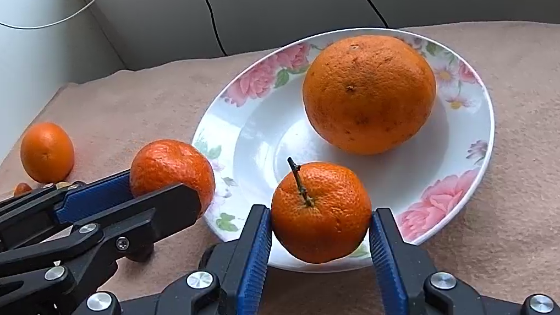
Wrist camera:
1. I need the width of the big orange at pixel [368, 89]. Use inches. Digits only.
2.6
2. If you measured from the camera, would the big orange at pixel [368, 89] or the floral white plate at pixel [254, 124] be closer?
big orange
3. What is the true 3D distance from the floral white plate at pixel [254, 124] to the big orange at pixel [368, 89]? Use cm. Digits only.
9.8
